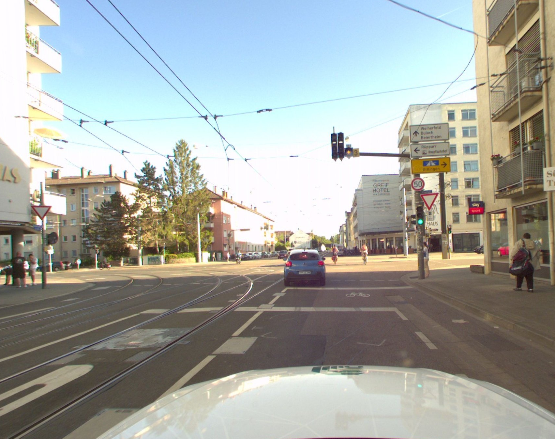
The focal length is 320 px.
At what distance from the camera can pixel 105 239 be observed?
5493 cm

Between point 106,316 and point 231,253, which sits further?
point 231,253

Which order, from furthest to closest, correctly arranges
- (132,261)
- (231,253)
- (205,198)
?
(231,253) → (132,261) → (205,198)

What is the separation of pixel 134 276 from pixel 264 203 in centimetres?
3806

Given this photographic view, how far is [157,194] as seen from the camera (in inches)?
2228

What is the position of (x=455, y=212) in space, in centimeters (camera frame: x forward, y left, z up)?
(4764, -2922, 125)

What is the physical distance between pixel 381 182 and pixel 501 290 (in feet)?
189

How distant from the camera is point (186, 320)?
7224 mm

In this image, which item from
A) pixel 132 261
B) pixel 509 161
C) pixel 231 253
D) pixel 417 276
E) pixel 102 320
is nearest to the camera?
pixel 102 320

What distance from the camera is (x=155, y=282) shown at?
18646mm

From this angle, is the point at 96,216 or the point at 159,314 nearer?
the point at 159,314

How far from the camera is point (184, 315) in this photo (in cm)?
786

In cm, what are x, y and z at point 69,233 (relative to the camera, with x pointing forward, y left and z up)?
(6394, 3597, -290)

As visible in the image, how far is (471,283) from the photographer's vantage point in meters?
9.79

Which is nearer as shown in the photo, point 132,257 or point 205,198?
point 205,198

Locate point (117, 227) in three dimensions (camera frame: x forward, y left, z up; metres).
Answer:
(61.43, 27.05, -1.69)

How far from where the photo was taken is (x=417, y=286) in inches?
438

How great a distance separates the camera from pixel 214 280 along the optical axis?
17.0m

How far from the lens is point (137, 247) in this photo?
5968 cm

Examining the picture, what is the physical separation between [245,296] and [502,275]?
31.8 feet

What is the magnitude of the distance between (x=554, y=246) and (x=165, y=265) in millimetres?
52329

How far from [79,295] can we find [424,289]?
14024 millimetres

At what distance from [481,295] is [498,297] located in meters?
0.44
